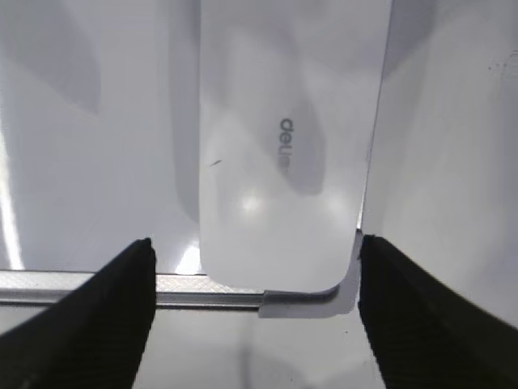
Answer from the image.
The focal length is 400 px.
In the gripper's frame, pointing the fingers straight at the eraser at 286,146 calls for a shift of 1.2 cm right and 2.3 cm up.
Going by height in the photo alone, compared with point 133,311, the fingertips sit higher.
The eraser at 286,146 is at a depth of 14.9 cm.
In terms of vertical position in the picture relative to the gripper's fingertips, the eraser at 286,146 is further up.
